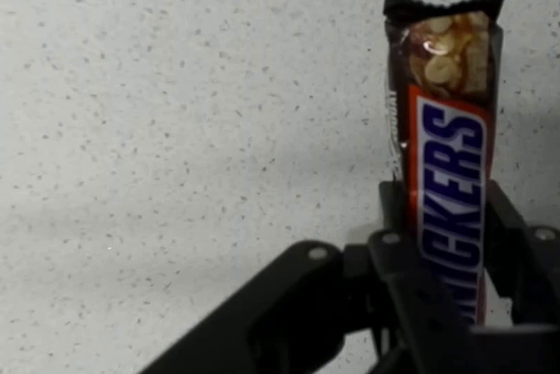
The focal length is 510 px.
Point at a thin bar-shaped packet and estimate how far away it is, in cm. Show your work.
Pixel: (445, 38)
Edges: (393, 156), (491, 159)
Span in pixels = sqrt((491 - 393)**2 + (159 - 156)**2) = 98 px
Actual span ~ 2.7 cm
Depth = focal length * actual span / span in pixels = 510 * 2.7 / 98 = 14.1 cm
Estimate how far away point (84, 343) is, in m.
0.30
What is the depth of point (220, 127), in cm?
25.3
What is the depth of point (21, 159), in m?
0.27
